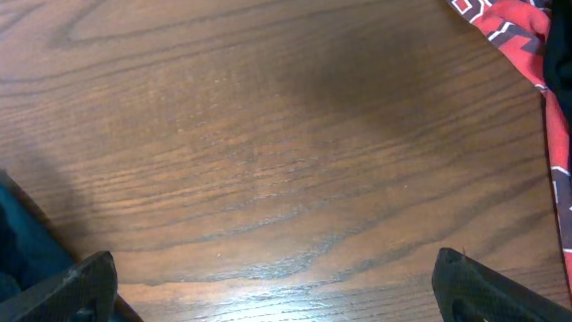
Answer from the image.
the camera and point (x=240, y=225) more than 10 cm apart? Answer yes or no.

yes

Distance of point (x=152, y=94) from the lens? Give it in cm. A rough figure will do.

26 cm

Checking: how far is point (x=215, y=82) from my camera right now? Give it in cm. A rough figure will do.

25 cm

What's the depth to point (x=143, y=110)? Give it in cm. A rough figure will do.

26 cm

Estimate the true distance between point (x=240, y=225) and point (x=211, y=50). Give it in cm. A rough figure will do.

14 cm

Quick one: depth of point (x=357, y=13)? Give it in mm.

237 mm

